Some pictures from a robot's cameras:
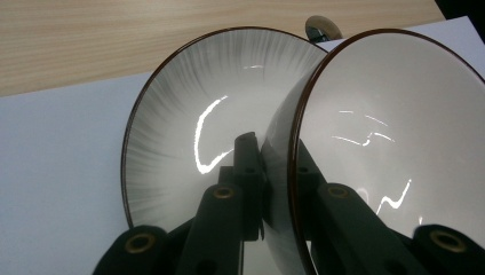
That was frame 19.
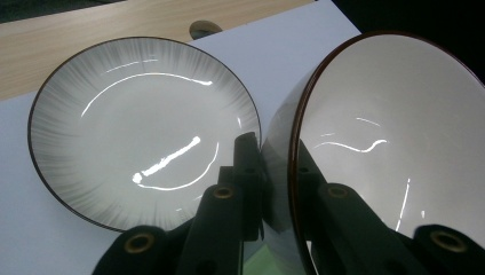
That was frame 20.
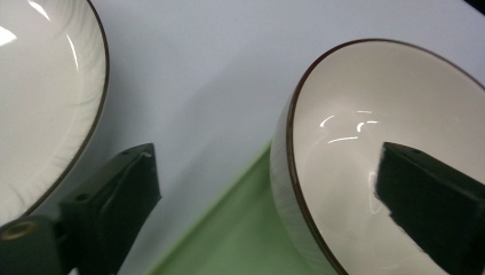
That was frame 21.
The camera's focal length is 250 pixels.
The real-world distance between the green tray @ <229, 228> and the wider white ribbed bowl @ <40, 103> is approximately 11.8 centimetres.
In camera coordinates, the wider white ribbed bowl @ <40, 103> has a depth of 12.9 centimetres.
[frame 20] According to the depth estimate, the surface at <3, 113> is 20.2 centimetres from the camera.
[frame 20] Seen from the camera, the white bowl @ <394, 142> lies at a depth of 12.6 centimetres.
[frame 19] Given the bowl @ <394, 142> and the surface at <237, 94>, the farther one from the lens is the surface at <237, 94>.
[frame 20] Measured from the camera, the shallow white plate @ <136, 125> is 22.7 centimetres away.
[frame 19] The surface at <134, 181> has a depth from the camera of 11.6 centimetres.
